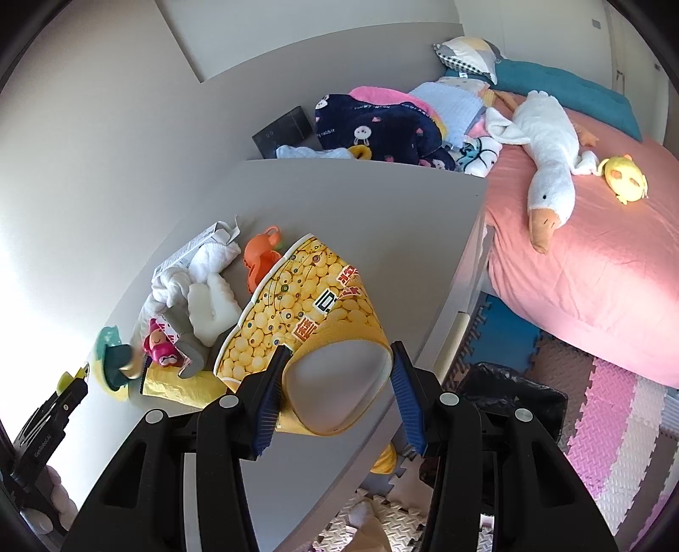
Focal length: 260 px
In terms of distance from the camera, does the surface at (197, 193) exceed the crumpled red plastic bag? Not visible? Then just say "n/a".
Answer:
n/a
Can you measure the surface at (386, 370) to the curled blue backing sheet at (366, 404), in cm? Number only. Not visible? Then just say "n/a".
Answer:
n/a
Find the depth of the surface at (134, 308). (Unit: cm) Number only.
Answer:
33.7
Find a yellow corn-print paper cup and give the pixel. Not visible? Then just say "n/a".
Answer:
(314, 306)
